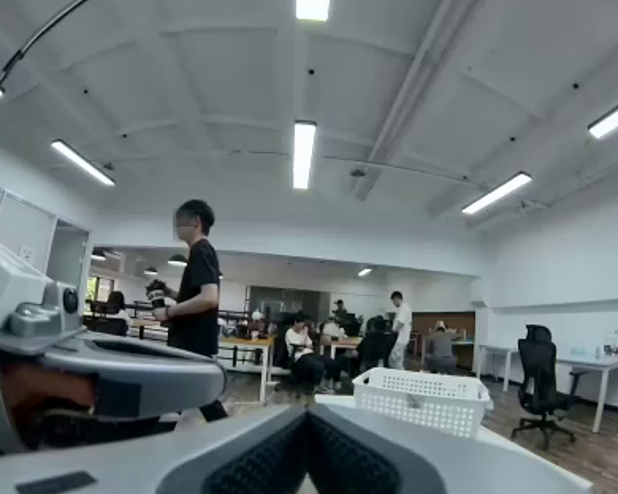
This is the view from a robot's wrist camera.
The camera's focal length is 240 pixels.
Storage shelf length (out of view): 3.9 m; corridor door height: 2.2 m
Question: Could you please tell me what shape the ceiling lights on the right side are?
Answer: Long, thin rectangles

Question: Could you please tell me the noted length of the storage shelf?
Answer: 3.9 m

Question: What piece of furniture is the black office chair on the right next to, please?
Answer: A white table

Question: please estimate depth for point [488, 254]
Report lengths in meters.
Answer: The camera depth at point [488, 254] is 4.66m.

Question: Point [309, 197] nearer to the lens than point [461, 170]? Write 1 for yes and 0 for no.
Answer: 0

Question: Depth reading at point [327, 167] in meters?
Answer: From the lens, point [327, 167] is about 4.27m away.

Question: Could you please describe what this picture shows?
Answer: A wide-angle view from a gripper shows a bright workspace with a white ceiling, where a person in a black T-shirt stands nearby and other people sit or stand among desks in the background.

Question: Between the basket @ [425, 398] and point [170, 94], which is at greater depth?
Answer: For the basket @ [425, 398] versus point [170, 94], the deeper object is point [170, 94].

